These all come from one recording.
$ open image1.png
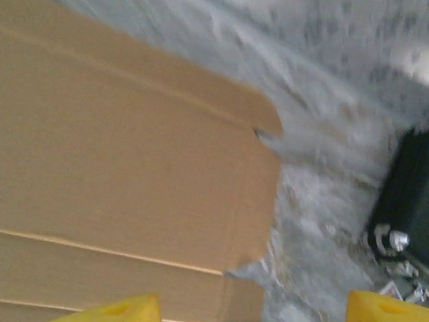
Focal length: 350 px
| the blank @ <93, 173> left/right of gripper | Left. |
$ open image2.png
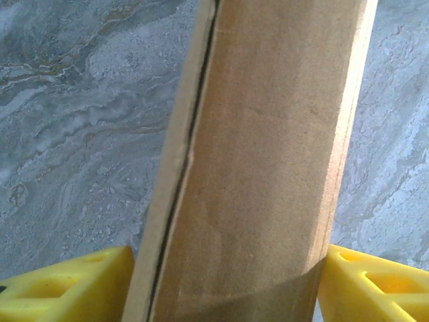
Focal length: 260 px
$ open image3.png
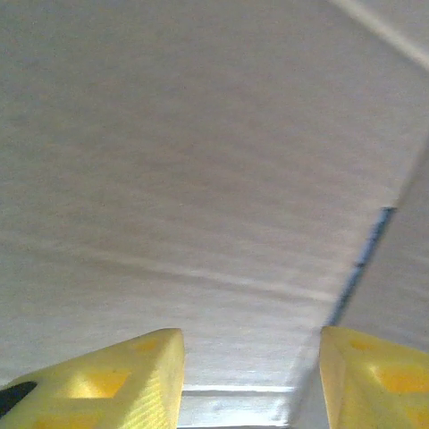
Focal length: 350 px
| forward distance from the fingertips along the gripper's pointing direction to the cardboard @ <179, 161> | 28 millimeters. |
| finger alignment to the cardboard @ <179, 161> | 21 millimeters to the left and 42 millimeters up. |
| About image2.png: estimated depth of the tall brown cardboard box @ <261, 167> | 75 millimeters. |
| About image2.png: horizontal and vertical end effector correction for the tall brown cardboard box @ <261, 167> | 11 millimeters to the right and 38 millimeters up. |
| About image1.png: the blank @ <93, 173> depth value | 312 millimeters. |
